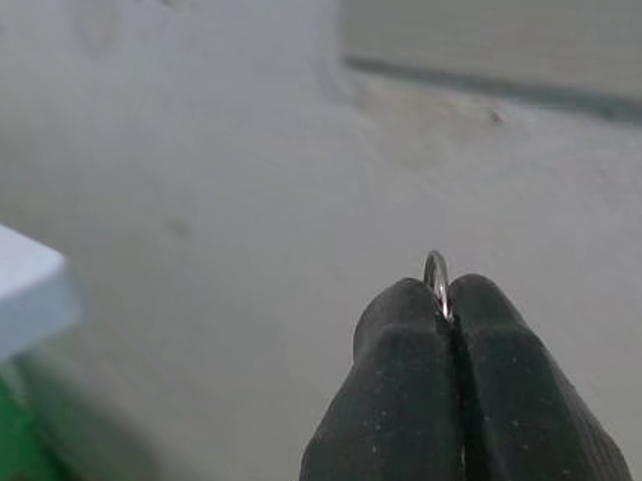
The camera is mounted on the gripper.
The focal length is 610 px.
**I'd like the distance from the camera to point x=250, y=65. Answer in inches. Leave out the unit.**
16.5

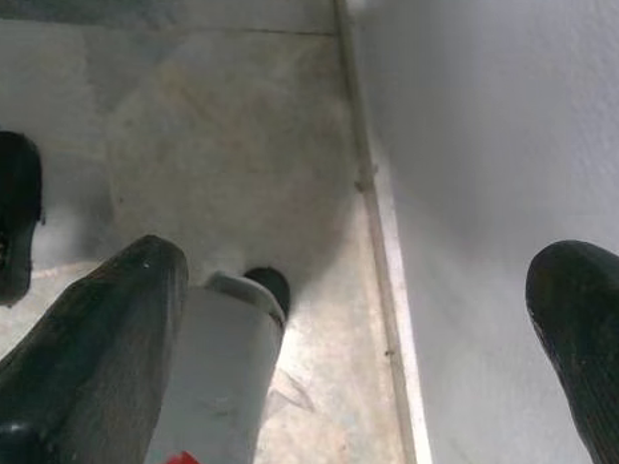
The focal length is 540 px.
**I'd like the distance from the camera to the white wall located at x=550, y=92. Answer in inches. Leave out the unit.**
8.4

